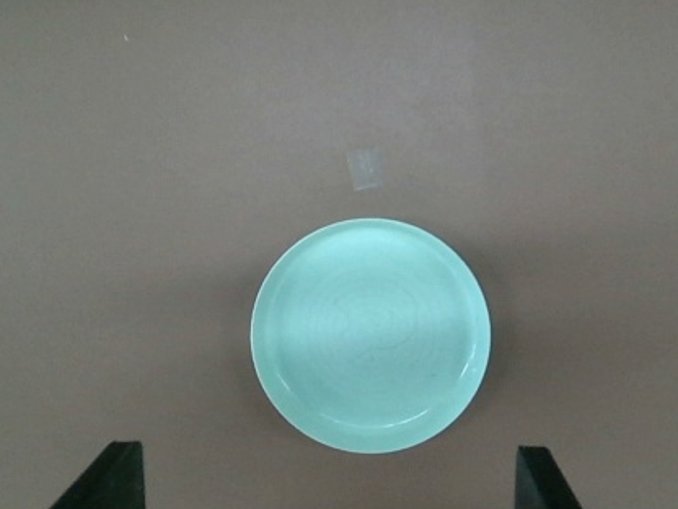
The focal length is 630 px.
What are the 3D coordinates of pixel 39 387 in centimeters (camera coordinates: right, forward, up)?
(-24.1, 52.7, -10.7)

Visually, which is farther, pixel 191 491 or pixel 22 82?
pixel 191 491

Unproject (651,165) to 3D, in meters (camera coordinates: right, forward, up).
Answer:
(0.242, 0.473, 0.069)

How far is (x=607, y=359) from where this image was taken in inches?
19.52

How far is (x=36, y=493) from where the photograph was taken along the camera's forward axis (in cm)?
53.9

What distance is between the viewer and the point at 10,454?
536 mm

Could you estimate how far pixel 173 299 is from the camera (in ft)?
1.676

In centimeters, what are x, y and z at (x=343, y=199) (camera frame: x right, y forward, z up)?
(0.4, 49.2, 4.3)

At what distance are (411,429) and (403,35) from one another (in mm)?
309

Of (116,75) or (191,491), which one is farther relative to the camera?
(191,491)

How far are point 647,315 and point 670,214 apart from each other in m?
0.082

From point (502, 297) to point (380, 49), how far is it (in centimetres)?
21.5

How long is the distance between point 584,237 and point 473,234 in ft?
0.285

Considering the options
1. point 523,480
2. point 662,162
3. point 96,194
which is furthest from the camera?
point 96,194

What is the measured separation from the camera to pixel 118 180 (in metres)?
0.501

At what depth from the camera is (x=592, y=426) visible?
0.504m

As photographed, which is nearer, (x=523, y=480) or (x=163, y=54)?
(x=523, y=480)

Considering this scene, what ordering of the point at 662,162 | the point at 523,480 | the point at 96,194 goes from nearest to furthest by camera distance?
1. the point at 523,480
2. the point at 662,162
3. the point at 96,194

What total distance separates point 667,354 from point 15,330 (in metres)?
0.522

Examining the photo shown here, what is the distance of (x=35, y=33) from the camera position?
48.9 cm

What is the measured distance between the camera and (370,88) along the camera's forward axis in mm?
479

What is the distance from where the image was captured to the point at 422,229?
0.488 metres

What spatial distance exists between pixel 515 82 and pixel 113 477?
1.378 ft
